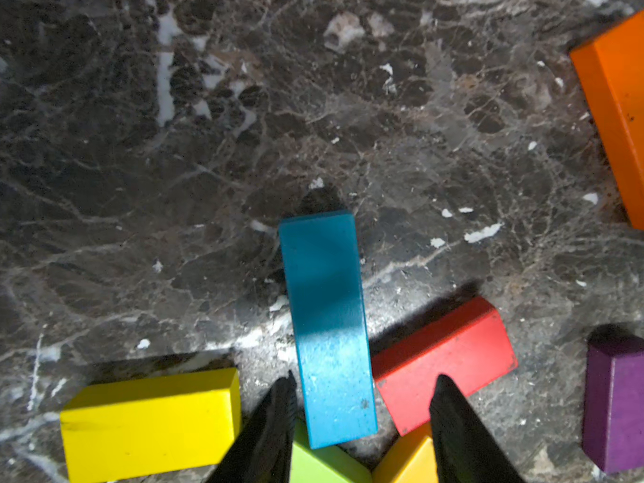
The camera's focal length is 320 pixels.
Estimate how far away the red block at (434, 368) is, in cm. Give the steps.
Real size: about 6.0 cm
Opposite edges: (383, 398), (504, 328)
Size in the image = sqrt((504 - 383)^2 + (398 - 328)^2) = 140 px
Distance from the camera = focal length * real size / size in the image = 320 * 6.0 / 140 = 13.7 cm
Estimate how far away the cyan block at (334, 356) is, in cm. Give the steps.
Real size: about 9.1 cm
Opposite edges: (315, 215), (346, 441)
Size in the image = sqrt((346 - 315)^2 + (441 - 215)^2) = 228 px
Distance from the camera = focal length * real size / size in the image = 320 * 9.1 / 228 = 12.8 cm
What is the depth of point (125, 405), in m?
0.120
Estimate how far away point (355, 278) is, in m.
0.127
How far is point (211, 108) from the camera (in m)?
0.125
